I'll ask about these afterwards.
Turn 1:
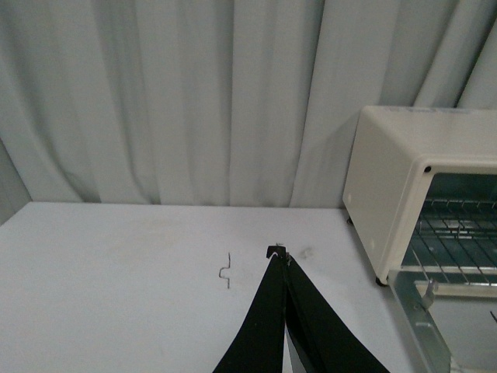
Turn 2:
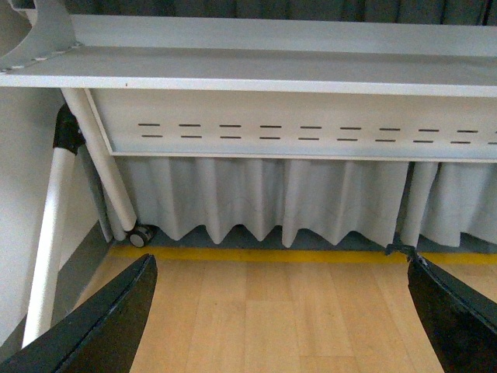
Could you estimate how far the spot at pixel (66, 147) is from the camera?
Approx. 63.8 cm.
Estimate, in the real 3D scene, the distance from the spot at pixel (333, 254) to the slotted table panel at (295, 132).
Approx. 39.3 cm.
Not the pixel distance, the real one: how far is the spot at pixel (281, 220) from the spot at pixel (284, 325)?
Approx. 29.7 cm.
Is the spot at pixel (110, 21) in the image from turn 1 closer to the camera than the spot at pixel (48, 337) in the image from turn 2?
No.
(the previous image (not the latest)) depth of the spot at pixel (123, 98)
Approx. 47.7 cm.
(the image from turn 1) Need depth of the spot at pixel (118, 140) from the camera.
Approx. 50.4 cm.
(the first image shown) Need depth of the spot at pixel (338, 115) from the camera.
Approx. 47.5 cm.
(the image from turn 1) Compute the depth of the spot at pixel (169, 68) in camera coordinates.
Approx. 44.3 cm.
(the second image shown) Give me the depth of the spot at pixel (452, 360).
Approx. 7.8 cm.
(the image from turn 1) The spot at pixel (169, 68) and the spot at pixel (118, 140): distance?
Approx. 14.9 cm.
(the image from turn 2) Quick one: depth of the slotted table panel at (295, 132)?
Approx. 70.0 cm.
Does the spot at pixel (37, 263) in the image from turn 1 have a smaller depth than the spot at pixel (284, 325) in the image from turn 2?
Yes.
